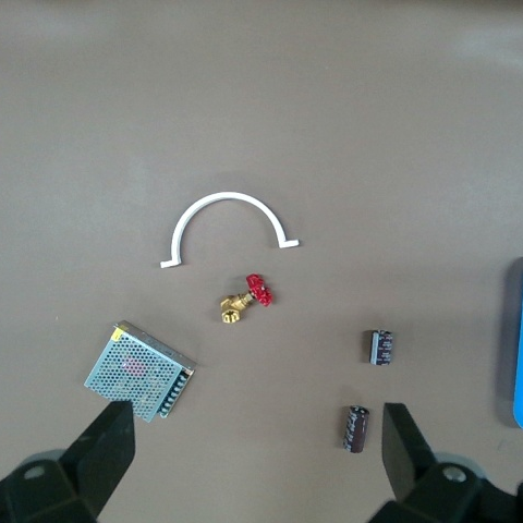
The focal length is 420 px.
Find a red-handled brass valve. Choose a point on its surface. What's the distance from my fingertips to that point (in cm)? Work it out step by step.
Where the fingertips would meet: pixel (258, 425), depth ≈ 16.4 cm
Red-handled brass valve: pixel (233, 305), depth ≈ 60.0 cm
Forward = object depth - fingertip depth = 60.0 - 16.4 = 43.6 cm
Right of the fingertips ≈ -6.2 cm
Down from the fingertips ≈ -0.6 cm
Total distance = sqrt(forward^2 + right^2 + down^2) = sqrt(43.6^2 + (-6.2)^2 + (-0.6)^2) = 44.0 cm
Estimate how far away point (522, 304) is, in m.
0.608
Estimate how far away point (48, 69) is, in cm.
60.2
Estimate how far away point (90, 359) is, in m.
0.633
